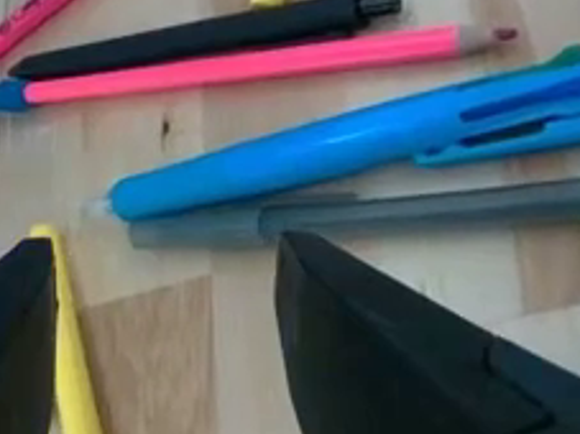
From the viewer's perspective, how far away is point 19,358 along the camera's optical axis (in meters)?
0.075

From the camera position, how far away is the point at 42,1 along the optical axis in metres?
0.287

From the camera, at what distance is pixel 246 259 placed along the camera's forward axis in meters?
0.214

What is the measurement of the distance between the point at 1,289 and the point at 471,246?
12.4 cm

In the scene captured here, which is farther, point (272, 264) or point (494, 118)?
point (272, 264)

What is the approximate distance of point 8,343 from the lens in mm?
72

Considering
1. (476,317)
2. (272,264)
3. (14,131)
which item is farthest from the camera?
(14,131)

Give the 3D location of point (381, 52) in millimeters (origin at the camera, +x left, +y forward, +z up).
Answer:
(-22, 210, 41)

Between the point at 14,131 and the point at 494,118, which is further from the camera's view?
the point at 14,131

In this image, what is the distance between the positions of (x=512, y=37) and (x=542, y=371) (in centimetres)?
13.7

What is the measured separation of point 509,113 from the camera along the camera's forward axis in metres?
0.184

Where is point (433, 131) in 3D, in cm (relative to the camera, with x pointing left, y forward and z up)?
(-3.0, 19.0, 1.9)

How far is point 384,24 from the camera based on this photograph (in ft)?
0.717

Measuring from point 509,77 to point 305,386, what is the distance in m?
0.108

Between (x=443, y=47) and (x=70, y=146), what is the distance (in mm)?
122

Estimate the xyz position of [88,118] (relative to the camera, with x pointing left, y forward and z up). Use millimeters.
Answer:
(65, 263, 32)

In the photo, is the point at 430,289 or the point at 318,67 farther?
the point at 318,67

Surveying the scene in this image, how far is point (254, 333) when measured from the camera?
0.207m

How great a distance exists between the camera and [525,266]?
182mm

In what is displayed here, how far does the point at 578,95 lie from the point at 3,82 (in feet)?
0.612

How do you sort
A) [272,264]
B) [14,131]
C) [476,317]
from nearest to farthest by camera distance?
[476,317], [272,264], [14,131]

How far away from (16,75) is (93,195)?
0.065 m

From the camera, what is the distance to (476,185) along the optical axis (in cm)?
19.2
